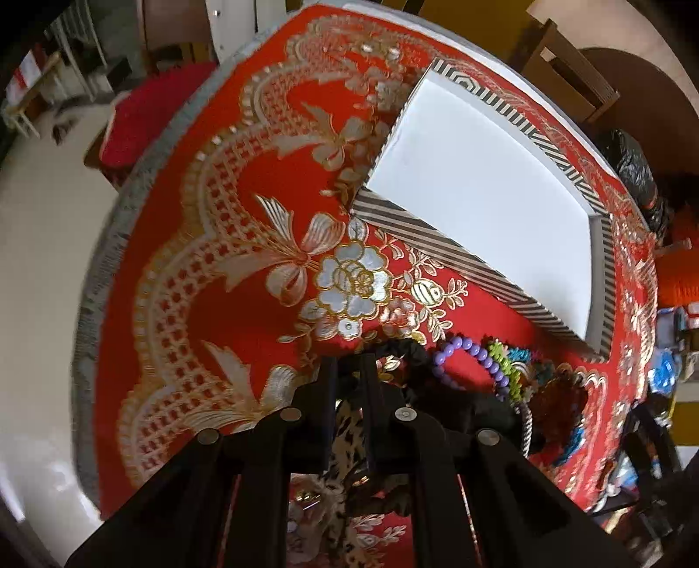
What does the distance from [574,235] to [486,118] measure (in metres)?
0.186

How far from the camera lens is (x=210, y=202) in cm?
16.1

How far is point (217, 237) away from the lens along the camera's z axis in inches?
6.28

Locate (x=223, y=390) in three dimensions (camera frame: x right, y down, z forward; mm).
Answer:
(-79, 60, 146)

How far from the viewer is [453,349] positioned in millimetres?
178

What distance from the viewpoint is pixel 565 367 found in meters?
0.219

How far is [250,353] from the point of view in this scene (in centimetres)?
15.4

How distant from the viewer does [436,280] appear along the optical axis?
0.629 ft

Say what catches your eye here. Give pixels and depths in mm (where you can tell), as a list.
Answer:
- leopard-print scrunchie (349, 432): 122 mm
- purple bead bracelet (470, 351)
- black scrunchie (397, 349): 172 mm

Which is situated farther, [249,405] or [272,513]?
[249,405]

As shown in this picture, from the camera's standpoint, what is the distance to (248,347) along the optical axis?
155mm

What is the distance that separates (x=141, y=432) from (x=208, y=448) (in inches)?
5.22

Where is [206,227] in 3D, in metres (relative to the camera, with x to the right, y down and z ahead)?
(-0.096, -0.044, 0.158)

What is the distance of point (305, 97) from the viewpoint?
19.3 centimetres

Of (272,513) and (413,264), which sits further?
(413,264)

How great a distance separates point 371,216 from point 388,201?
0.025 m

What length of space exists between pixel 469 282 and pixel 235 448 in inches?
7.64

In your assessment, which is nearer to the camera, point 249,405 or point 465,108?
point 249,405
